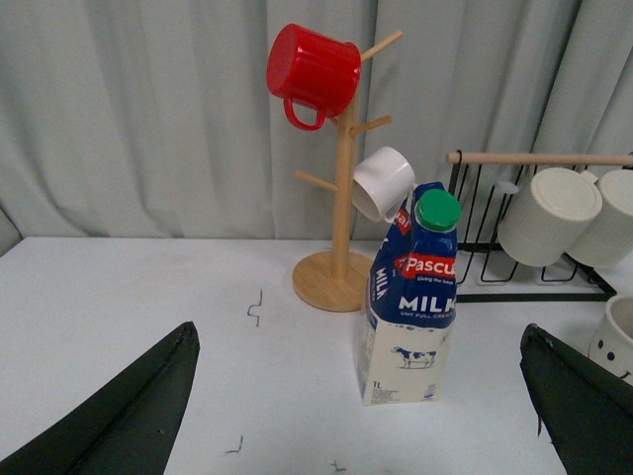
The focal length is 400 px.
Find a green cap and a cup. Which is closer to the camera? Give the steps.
Green cap: at (438, 210), depth ≈ 28.2 cm
Cup: at (383, 177), depth ≈ 46.8 cm
Comparison: 28.2 < 46.8
Closer: green cap
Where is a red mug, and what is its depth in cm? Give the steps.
Position in the image: (313, 71)
Opposite edges: (295, 125), (325, 35)
Size in pixels = √((325 − 295)² + (125 − 35)²) = 95 px
Physical size ≈ 8.5 cm
Depth = focal length × physical size / size in pixels = 400 × 8.5 / 95 = 35.8 cm
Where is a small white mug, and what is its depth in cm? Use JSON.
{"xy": [611, 343], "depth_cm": 35.4}
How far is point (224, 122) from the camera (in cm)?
50.9
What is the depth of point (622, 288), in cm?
55.1
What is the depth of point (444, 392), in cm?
39.6
